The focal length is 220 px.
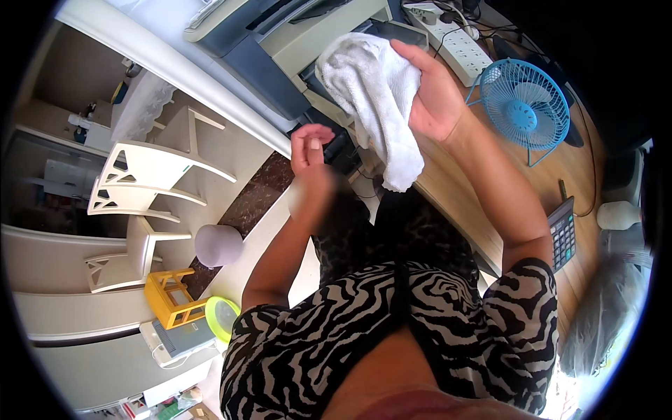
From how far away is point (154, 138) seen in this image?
1.236m

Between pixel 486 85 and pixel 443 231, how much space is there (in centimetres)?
37.7

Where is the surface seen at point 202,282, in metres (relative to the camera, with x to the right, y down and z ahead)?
(-1.019, 0.642, 1.440)

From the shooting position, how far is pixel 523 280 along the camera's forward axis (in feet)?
0.555

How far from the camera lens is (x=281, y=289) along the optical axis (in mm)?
391

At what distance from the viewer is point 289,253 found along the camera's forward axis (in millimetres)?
381

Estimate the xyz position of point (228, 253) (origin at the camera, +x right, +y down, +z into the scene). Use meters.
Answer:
(-0.615, 0.309, 1.190)

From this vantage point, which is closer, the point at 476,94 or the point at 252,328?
the point at 252,328

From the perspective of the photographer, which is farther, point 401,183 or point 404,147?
point 401,183

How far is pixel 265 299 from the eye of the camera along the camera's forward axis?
380mm

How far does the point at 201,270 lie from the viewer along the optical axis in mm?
1458

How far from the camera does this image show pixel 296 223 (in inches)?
14.53

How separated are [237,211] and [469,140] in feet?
4.661

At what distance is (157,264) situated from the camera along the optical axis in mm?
1584

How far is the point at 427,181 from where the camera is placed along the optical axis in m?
0.362

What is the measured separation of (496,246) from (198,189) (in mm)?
1857

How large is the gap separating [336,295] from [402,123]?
243 mm

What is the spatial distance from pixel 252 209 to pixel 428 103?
1.324 meters

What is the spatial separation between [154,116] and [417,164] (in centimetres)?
190.0

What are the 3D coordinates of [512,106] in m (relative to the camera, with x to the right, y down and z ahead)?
(0.300, -0.159, 0.229)
